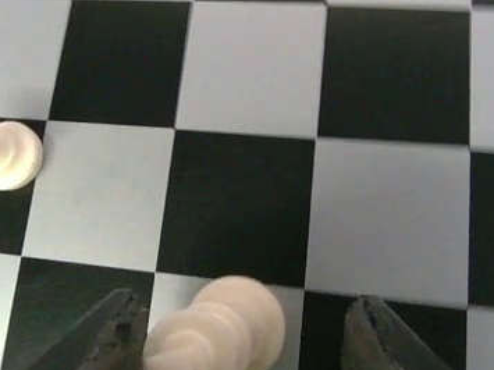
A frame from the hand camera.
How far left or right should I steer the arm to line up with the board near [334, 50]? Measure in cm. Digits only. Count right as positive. +1.8
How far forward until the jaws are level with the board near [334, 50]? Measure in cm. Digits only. 4.7
